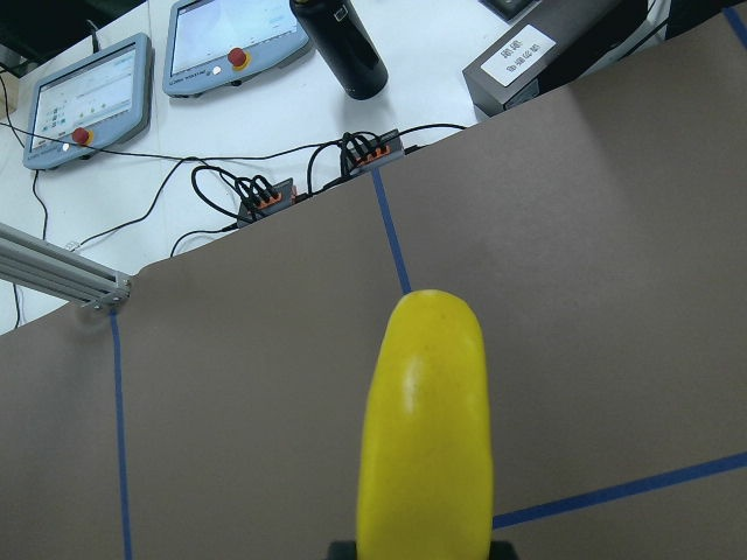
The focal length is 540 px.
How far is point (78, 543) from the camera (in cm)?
63.7
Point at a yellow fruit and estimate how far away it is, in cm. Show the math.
Pixel: (426, 457)
Edge pixels: (364, 425), (489, 425)
Apparent size = 489 - 364 = 125 px
Real size ≈ 3.5 cm
Distance = focal length * real size / apparent size = 540 * 3.5 / 125 = 15.1 cm
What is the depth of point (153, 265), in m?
0.729
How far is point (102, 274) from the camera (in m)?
0.688
